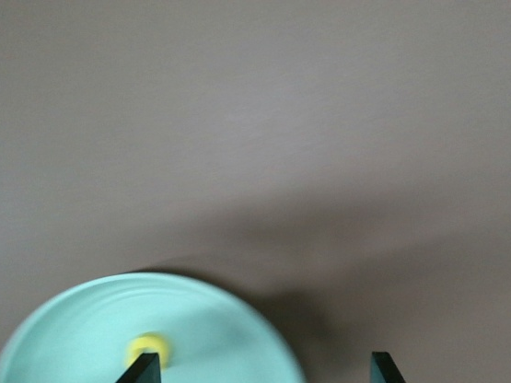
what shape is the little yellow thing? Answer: It looks like a small round ring.
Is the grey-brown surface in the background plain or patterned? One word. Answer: Plain
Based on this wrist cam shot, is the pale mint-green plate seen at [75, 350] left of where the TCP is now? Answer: yes
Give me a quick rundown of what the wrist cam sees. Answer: A pale mint-green plate sits at the lower left, partly cut off by the frame, with a small yellow ring-like object on it. The rest is a mostly empty grey-brown surface with a soft shadow to the right of the plate. Two dark gripper tips poke in at the bottom edge.
